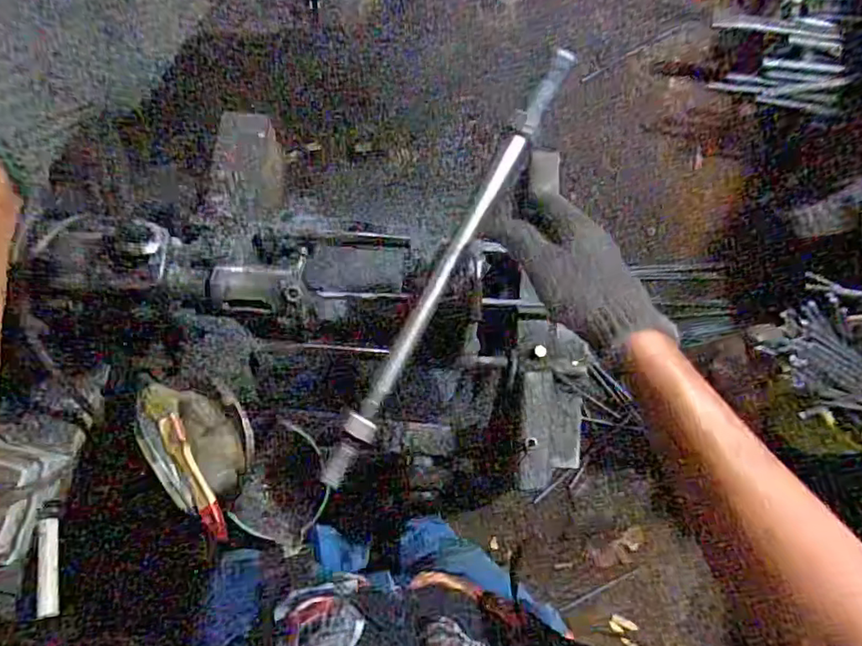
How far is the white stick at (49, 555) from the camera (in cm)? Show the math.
Endpoints: (47, 507), (47, 618)
Real size ≈ 12.8 cm
Size in pixels = 618 − 507 = 111 px
Focal length ≈ 590 px
Distance = focal length × real size / size in pixels = 590 × 12.8 / 111 = 68.0 cm
